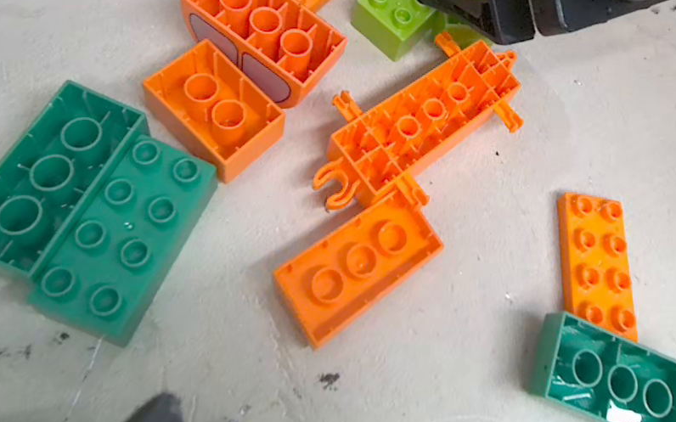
Of the spot at (x=86, y=420) and the spot at (x=515, y=120), which one is farther from the camera?
(A) the spot at (x=515, y=120)
(B) the spot at (x=86, y=420)
Answer: (A)
From where the camera stands, is the spot at (x=513, y=75) or the spot at (x=70, y=301) closer?
(A) the spot at (x=70, y=301)
(B) the spot at (x=513, y=75)
Answer: (A)
Find the distance between the spot at (x=633, y=196) and the camera.
(A) 28.4 centimetres
(B) 14.3 centimetres
Answer: (A)
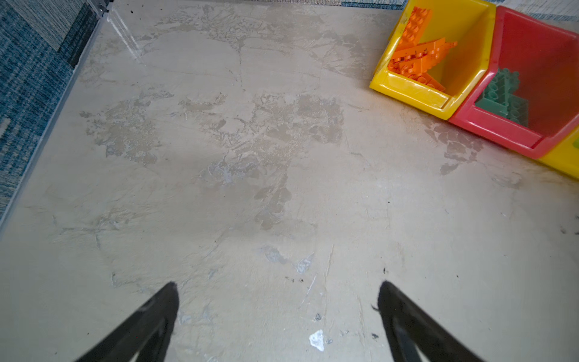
Of the spot at (x=289, y=283) and the spot at (x=253, y=38), which one is farther from the camera?
(A) the spot at (x=253, y=38)
(B) the spot at (x=289, y=283)
Answer: (A)
From where the camera stands, is the spot at (x=430, y=33) or the spot at (x=369, y=323) closer?
(A) the spot at (x=369, y=323)
(B) the spot at (x=430, y=33)
Answer: (A)
Find the distance between the spot at (x=197, y=226) and the camera.
(A) 17.1 centimetres
(B) 25.3 centimetres
(C) 11.6 centimetres
Answer: (B)
